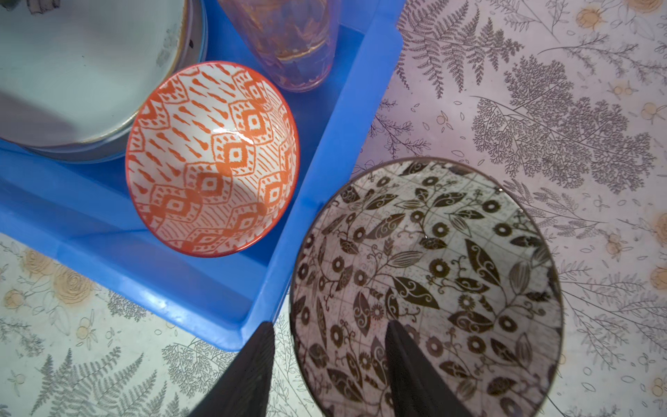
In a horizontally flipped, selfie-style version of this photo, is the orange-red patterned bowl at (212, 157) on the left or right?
right
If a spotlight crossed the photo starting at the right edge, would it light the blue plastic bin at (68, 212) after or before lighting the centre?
after
